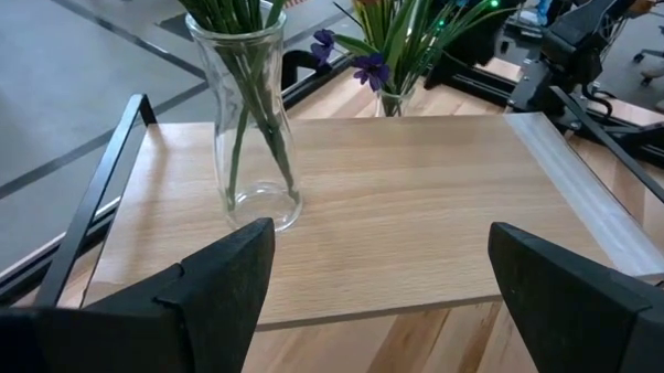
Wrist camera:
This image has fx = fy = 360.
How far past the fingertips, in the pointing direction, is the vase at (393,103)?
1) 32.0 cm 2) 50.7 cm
1
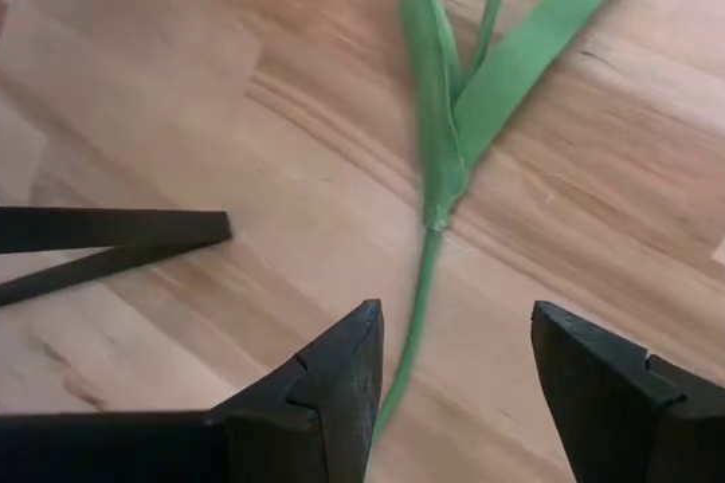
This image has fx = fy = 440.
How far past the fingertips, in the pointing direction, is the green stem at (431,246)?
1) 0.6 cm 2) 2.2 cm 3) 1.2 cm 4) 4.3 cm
4
